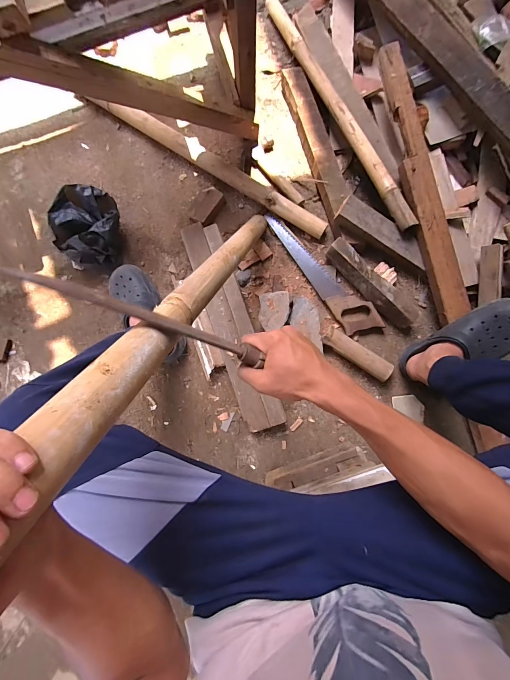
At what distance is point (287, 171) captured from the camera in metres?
0.864

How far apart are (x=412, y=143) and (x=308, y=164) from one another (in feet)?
0.836

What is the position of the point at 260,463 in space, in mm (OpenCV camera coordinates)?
(14, 323, 813)

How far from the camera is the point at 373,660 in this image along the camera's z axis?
0.783 ft

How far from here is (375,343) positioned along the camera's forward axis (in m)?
0.814

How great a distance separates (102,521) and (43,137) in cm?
106.3

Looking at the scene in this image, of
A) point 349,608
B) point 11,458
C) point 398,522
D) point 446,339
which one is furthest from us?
point 446,339

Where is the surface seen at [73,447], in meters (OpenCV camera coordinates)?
(-0.121, 0.072, 0.208)

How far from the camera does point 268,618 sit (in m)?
0.348

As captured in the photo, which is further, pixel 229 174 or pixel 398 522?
pixel 229 174

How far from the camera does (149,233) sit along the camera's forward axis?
0.870 m

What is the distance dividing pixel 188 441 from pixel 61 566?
61.8 cm

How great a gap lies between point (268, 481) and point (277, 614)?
400mm

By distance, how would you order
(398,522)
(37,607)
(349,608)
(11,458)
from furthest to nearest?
1. (398,522)
2. (349,608)
3. (37,607)
4. (11,458)

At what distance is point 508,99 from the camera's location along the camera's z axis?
666 mm

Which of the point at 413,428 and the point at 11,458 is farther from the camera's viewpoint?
the point at 413,428

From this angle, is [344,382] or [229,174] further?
[229,174]

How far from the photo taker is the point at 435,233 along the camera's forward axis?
0.729 meters

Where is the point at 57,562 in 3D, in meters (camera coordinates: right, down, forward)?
(-0.143, 0.161, 0.224)

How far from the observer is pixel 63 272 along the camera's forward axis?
86.6 cm

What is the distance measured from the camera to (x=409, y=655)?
24.2 cm

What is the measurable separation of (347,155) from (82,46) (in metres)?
0.638

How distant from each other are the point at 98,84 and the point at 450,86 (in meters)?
0.769
